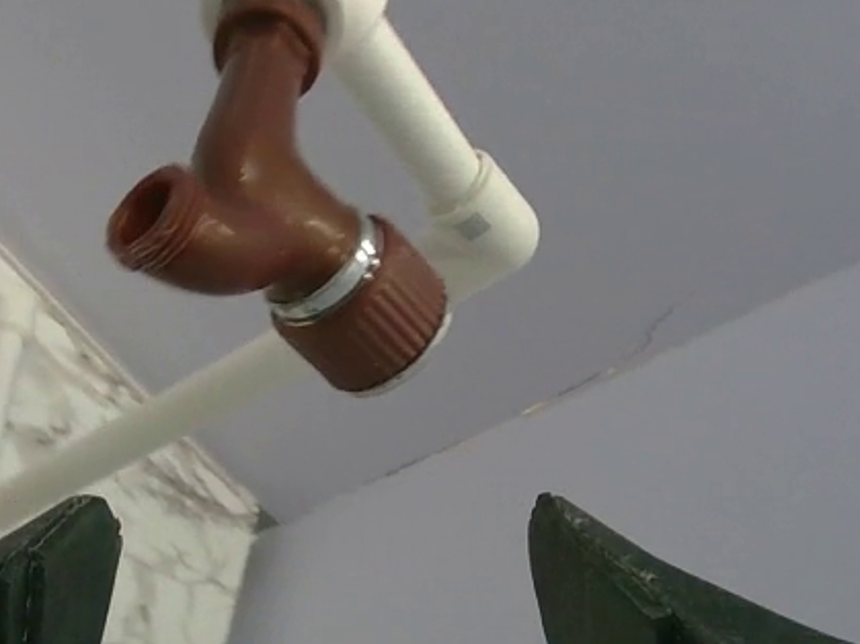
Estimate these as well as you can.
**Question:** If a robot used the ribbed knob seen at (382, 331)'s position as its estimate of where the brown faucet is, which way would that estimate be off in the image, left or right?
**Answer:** Right.

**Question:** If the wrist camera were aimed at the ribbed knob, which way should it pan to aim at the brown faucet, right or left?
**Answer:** Left.

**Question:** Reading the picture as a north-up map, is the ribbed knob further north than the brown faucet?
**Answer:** No.

